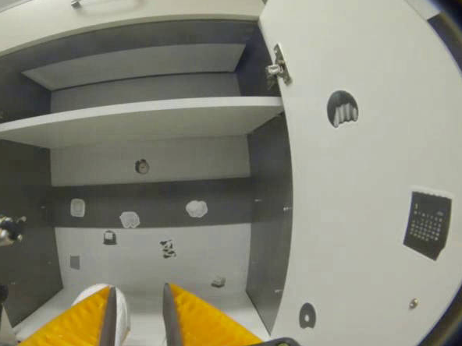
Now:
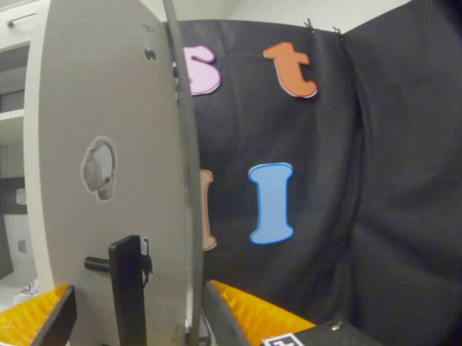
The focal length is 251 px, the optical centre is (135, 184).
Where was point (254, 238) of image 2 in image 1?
hidden
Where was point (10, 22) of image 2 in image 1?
[75, 2]
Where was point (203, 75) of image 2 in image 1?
hidden
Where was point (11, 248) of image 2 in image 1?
[62, 264]
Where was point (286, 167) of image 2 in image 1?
hidden
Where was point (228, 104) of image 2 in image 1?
hidden
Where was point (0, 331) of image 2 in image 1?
on the gripper
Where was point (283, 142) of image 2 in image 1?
hidden
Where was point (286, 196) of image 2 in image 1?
hidden
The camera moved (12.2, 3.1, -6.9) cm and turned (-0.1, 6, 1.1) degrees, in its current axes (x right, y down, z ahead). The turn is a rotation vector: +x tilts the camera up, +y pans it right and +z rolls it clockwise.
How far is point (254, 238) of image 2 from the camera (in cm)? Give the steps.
Match in image 1: hidden, so can't triangulate
Estimated depth ≈ 81.0 cm
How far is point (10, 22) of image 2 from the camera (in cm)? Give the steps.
Match in image 1: (75, 2)
Lens distortion: too large to triangulate
Estimated depth ≈ 38.5 cm
